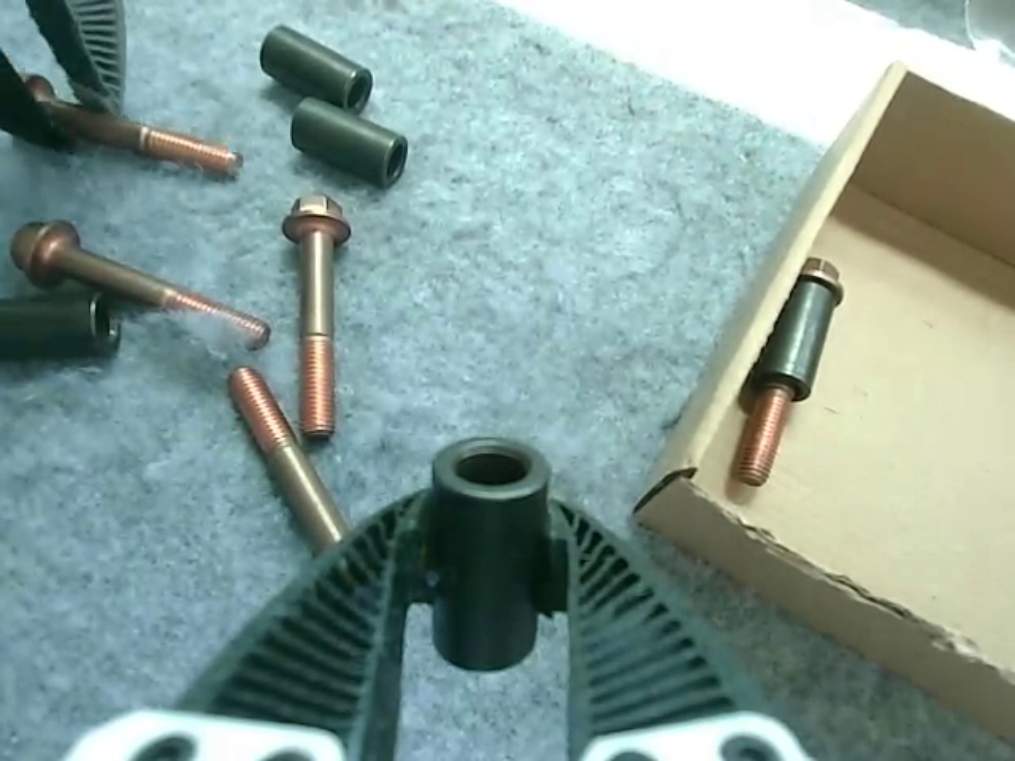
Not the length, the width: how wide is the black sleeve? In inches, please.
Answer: About 0.8 inches.
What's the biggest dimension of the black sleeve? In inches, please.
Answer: About 1.5 inches.
